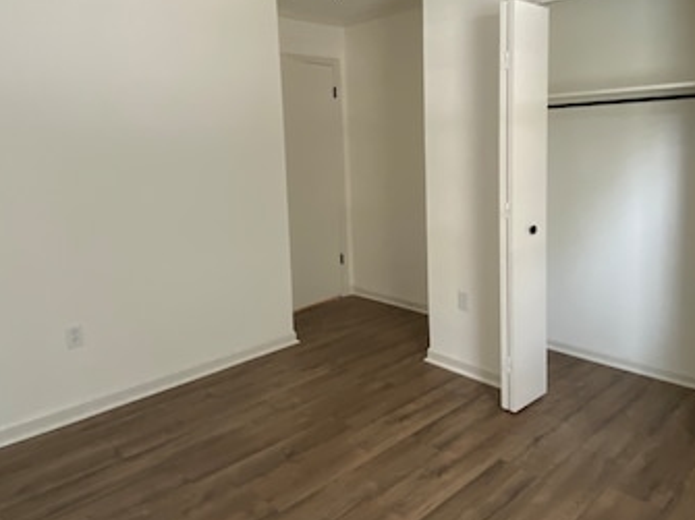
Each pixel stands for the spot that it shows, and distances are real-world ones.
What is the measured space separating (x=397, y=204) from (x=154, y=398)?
7.89ft

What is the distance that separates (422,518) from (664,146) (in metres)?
2.32

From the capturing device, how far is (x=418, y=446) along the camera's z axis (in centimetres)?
257

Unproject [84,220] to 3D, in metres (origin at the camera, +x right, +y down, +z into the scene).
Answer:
(-1.39, -0.23, 2.91)

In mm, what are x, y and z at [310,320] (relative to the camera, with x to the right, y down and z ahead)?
(-283, 459, 4431)

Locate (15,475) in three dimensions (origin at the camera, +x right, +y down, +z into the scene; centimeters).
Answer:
(-147, 94, 258)

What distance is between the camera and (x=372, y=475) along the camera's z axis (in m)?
2.39

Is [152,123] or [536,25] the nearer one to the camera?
[536,25]

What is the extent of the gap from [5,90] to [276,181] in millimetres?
1614

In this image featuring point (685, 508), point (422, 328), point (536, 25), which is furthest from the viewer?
point (422, 328)

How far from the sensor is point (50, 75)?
2.68 m

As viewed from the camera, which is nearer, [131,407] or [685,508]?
[685,508]

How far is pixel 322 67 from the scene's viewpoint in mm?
4507

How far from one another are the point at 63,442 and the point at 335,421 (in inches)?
53.0

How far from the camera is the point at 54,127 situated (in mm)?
2732

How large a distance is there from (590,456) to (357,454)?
1.05 meters

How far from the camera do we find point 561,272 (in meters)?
3.43

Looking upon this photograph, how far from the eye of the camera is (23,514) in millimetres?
2320

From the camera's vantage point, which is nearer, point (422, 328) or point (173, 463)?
point (173, 463)

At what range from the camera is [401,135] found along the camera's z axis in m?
4.38

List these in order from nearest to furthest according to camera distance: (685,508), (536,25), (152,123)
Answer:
1. (685,508)
2. (536,25)
3. (152,123)

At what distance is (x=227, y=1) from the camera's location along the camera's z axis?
3.21m

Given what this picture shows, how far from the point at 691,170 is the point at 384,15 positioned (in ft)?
8.63
